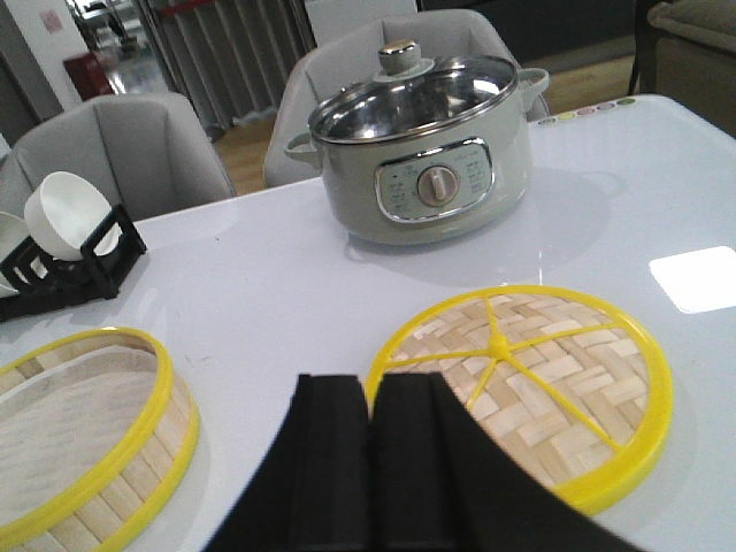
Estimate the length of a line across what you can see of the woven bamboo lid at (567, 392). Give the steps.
Real size ≈ 21.6 cm
Opposite edges: (418, 315), (664, 442)
Size in pixels = √((664 - 418)² + (442 - 315)²) = 277 px
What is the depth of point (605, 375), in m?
0.389
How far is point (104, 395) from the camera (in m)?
0.519
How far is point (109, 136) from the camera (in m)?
1.044
